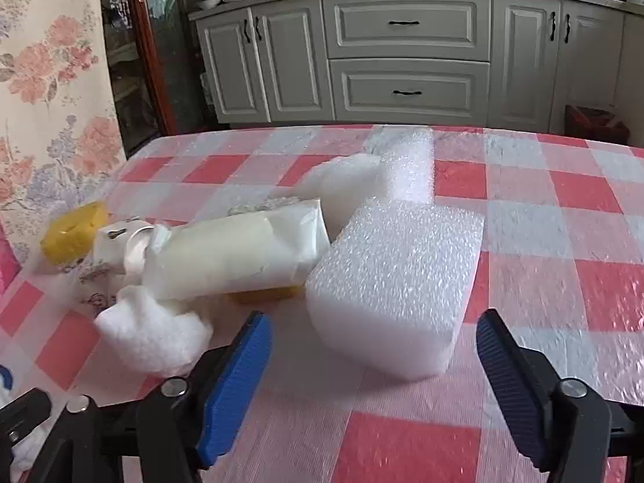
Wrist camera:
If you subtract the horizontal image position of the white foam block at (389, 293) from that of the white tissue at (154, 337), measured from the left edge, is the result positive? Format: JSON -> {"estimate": "no"}
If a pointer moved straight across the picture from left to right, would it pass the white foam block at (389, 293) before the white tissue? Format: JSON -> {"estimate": "no"}
